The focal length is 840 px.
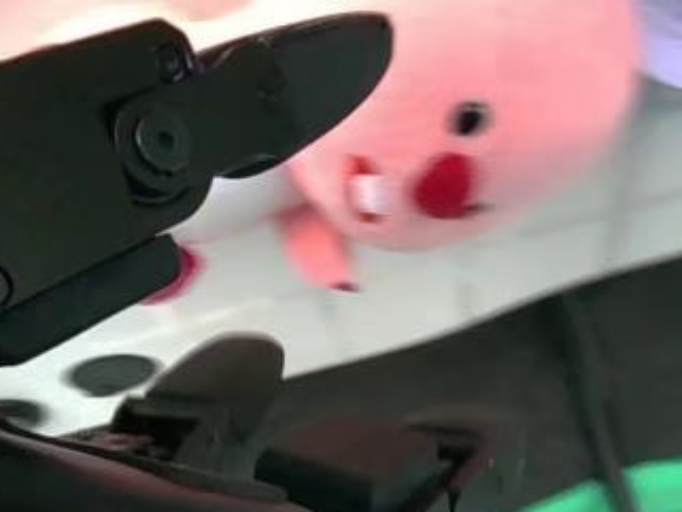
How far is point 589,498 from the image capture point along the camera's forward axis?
836 mm

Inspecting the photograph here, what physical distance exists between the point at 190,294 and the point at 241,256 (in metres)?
0.041

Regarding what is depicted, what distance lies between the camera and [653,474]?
0.849 metres

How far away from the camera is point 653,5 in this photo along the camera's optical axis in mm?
308

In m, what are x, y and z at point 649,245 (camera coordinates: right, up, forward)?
(0.196, 0.006, 0.530)

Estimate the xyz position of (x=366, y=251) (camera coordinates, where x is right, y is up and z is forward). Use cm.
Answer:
(1.4, 0.2, 45.7)

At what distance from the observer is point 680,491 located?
0.911 metres

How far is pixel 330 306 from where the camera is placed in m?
0.501

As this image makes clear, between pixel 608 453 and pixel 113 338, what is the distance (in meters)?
0.553

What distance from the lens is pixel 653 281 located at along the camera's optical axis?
3.024ft

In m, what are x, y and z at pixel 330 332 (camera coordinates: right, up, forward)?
(-0.007, -0.049, 0.534)

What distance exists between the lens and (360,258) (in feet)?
1.514

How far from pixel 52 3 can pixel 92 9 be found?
0.041 ft

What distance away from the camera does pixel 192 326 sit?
479 millimetres

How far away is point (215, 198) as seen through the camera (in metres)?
0.382
